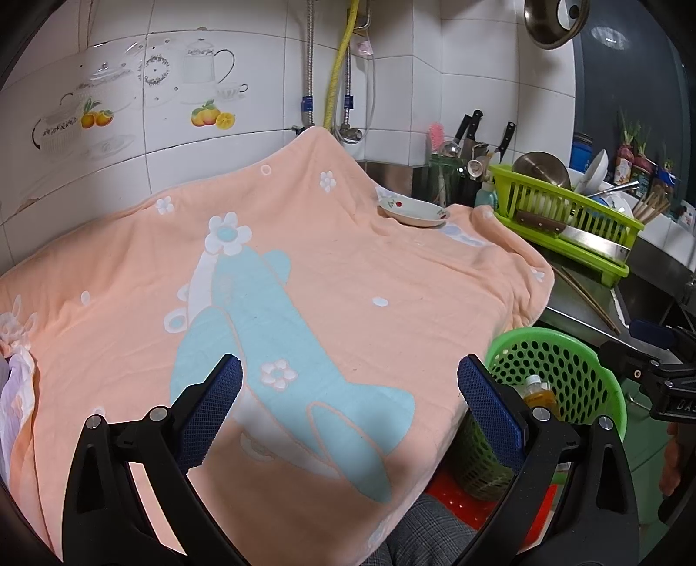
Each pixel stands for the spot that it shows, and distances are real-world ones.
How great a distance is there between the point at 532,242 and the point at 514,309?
31.8 cm

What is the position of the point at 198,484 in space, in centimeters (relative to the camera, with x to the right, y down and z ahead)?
(-12.1, 16.1, 14.1)

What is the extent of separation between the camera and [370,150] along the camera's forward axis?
79.2cm

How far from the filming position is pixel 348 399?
23.3 cm

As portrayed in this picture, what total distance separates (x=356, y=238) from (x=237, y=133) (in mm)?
342

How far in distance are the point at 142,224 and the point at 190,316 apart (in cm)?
20.6

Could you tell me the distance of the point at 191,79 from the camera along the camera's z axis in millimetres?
329

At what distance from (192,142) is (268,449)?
518 millimetres

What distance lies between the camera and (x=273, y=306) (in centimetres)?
34.9

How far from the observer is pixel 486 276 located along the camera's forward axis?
1.297 ft

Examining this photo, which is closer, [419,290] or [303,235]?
[419,290]

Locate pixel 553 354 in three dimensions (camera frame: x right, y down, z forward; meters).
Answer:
(0.351, 0.126, 0.352)

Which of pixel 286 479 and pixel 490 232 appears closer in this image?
pixel 286 479

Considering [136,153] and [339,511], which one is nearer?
[339,511]

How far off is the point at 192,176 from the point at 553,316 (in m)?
0.709

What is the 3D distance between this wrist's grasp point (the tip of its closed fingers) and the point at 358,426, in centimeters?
12.0

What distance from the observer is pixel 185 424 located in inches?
2.43

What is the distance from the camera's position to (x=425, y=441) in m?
0.195

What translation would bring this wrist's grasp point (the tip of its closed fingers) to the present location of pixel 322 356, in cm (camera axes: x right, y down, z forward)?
(-2.9, 4.6, 14.9)

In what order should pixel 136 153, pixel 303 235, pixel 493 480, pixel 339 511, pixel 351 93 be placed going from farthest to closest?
pixel 351 93 → pixel 303 235 → pixel 136 153 → pixel 493 480 → pixel 339 511

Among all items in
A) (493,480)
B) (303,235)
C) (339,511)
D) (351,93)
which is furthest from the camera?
(351,93)

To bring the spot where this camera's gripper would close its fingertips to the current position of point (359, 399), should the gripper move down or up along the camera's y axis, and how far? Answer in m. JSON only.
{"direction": "down", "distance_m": 0.075}

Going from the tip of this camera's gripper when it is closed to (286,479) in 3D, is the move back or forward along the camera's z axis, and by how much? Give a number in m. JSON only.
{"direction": "forward", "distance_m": 0.032}

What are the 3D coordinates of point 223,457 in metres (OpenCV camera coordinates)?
(-0.106, 0.147, 0.170)

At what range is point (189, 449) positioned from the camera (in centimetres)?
6.0

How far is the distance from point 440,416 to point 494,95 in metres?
0.932

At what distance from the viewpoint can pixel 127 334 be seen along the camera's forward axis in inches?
10.71
